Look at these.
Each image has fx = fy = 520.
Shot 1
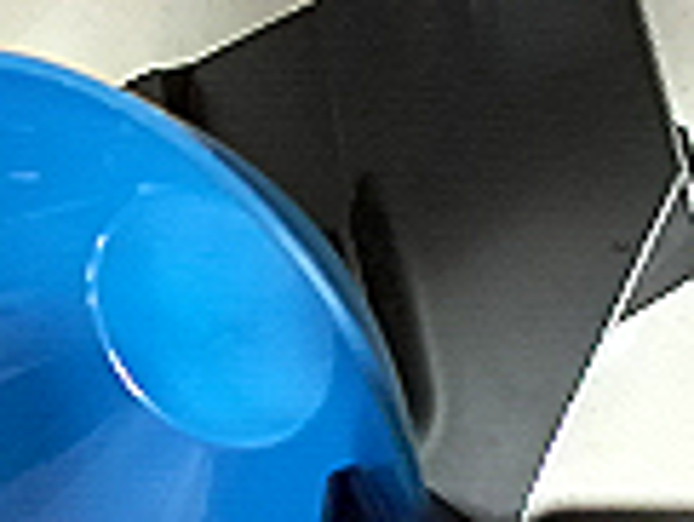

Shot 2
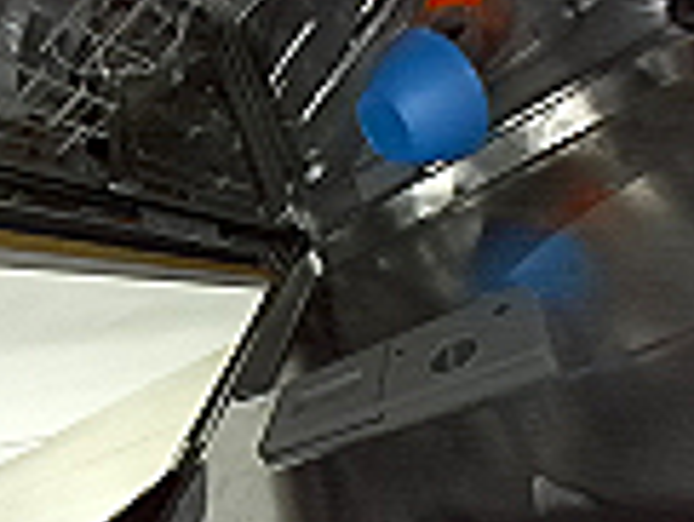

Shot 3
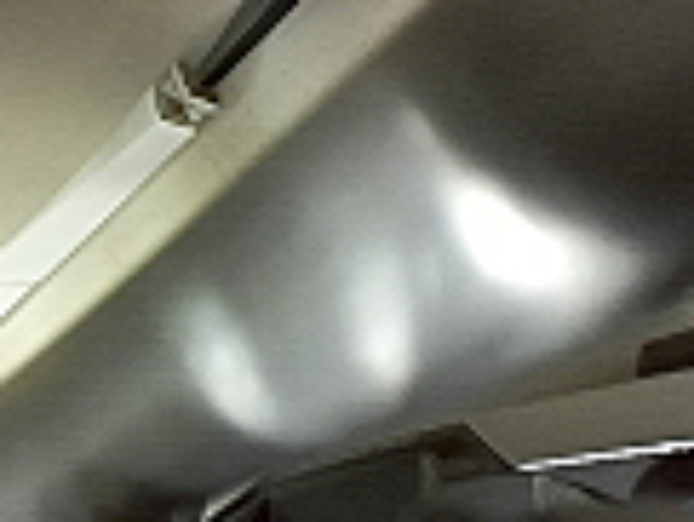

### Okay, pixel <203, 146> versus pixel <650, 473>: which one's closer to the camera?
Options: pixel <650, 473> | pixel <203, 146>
pixel <650, 473>

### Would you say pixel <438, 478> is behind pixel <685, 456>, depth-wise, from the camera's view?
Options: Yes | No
Yes

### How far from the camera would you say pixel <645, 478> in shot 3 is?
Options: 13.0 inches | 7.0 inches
13.0 inches

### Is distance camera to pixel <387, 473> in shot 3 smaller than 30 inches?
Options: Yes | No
Yes

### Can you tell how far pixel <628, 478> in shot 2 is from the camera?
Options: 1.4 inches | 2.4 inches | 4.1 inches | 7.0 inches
7.0 inches

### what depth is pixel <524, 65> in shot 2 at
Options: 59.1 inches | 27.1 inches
27.1 inches

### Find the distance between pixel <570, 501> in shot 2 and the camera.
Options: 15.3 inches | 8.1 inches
8.1 inches

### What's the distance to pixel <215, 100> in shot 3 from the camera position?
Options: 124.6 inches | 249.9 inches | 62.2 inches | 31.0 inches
31.0 inches

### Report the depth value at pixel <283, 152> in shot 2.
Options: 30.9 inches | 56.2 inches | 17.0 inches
30.9 inches

